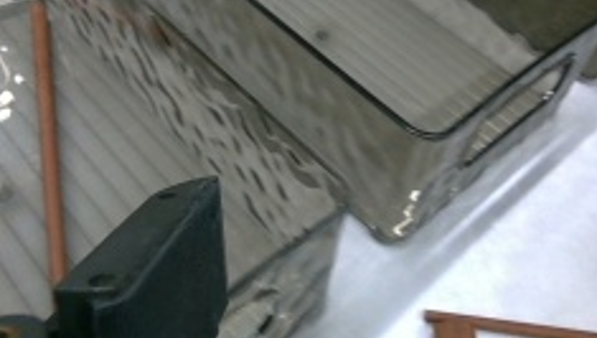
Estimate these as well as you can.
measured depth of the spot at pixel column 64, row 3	12.4in
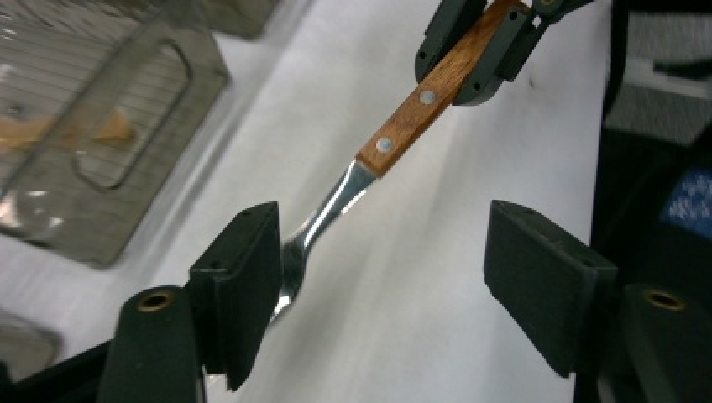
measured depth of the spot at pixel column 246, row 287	2.9in
